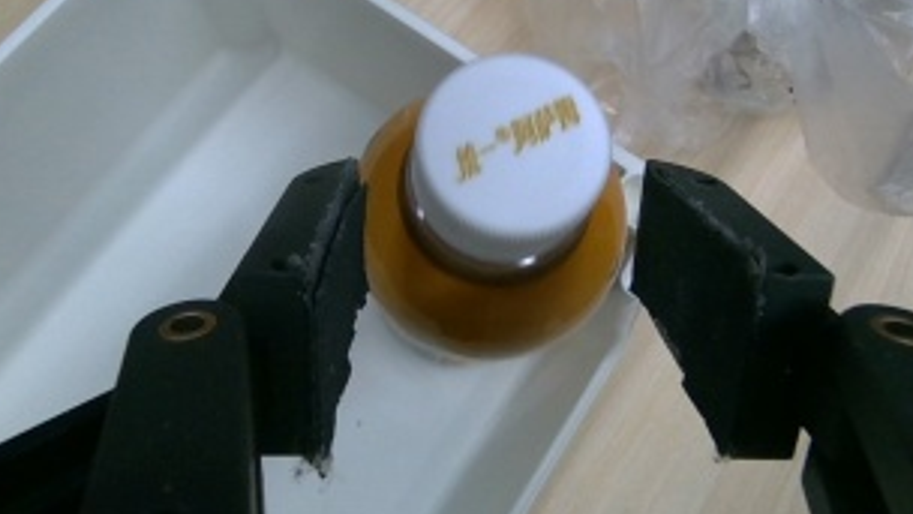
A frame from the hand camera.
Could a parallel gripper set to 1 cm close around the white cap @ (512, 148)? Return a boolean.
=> false
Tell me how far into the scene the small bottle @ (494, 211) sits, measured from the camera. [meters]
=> Roughly 0.094 m from the viewpoint.
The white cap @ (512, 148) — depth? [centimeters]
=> Roughly 9.6 cm from the viewpoint.
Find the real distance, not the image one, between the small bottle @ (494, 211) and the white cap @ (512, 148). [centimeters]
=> Approximately 1.0 cm.
